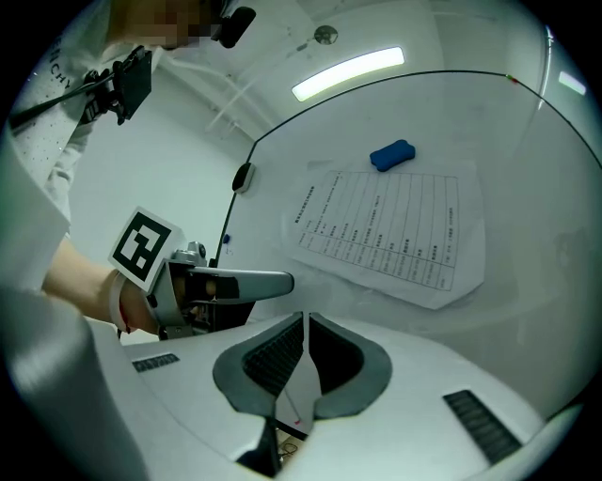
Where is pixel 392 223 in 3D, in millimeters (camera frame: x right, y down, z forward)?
(115, -24, 167)

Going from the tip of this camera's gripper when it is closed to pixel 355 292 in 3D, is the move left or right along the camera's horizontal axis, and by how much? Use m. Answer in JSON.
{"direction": "right", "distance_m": 0.070}

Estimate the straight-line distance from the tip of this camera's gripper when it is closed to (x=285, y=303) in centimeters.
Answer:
11.9

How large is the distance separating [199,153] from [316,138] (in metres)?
1.889

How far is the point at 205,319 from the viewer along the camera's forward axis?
13.2 centimetres

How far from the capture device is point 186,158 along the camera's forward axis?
48.93 inches

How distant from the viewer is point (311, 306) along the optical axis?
7.47 inches

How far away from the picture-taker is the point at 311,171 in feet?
0.933

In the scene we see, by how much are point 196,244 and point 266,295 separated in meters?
0.114

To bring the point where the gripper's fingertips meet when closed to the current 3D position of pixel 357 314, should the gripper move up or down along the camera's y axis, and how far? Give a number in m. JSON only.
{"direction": "down", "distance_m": 0.036}

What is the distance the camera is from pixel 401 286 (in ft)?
0.459

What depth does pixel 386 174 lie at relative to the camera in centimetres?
19.2

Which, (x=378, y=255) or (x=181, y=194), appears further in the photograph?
(x=181, y=194)

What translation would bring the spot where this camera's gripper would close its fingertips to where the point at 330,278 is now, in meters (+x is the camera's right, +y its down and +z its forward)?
(0.043, -0.002, 0.083)

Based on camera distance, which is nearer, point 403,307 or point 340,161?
point 403,307

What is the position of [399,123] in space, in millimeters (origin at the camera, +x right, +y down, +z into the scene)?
(194, -241, 207)

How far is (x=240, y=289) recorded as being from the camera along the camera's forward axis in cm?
13.2

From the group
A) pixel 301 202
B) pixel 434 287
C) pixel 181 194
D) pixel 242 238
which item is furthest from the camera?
pixel 181 194

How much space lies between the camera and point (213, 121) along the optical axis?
1.370 metres

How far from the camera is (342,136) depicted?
275 millimetres

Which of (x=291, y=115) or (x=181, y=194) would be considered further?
(x=291, y=115)

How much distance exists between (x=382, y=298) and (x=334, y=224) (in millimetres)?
123

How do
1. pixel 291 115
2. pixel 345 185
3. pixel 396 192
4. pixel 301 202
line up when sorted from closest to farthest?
1. pixel 396 192
2. pixel 345 185
3. pixel 301 202
4. pixel 291 115

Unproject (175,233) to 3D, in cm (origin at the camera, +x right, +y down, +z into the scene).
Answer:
(-12.1, -0.7, 10.6)

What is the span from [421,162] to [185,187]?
1918mm

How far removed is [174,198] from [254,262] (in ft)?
5.307

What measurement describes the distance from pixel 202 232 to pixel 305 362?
1706 millimetres
